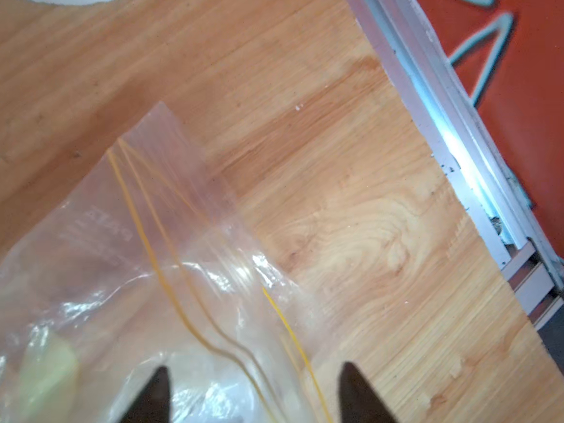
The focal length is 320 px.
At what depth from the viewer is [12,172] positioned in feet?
0.425

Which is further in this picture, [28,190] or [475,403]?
[475,403]

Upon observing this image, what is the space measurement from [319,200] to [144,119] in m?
0.095

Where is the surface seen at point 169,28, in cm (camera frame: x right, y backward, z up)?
(-5.5, -14.9, 8.2)

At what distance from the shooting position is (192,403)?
0.154 m

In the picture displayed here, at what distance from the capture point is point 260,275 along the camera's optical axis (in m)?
0.164

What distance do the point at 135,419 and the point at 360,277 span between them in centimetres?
13.4

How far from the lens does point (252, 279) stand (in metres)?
0.163

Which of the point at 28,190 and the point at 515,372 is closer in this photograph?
the point at 28,190

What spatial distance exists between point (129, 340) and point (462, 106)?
0.892 feet

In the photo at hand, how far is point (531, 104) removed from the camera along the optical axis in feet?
0.776

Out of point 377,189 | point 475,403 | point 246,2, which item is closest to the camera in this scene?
point 246,2

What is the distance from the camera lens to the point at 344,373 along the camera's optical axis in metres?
0.096

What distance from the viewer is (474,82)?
0.258 m

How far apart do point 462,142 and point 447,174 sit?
0.032 metres

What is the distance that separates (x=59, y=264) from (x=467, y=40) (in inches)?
11.40

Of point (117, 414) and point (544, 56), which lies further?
point (544, 56)

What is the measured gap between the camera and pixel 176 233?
0.494 ft

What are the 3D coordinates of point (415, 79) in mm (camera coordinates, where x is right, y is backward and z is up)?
(97, -243, 91)

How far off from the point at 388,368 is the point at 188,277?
12.2cm

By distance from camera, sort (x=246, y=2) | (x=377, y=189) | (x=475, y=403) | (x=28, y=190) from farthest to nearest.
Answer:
(x=475, y=403)
(x=377, y=189)
(x=246, y=2)
(x=28, y=190)

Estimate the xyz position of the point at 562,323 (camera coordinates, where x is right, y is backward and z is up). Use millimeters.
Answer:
(205, -260, -76)

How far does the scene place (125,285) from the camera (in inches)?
5.67
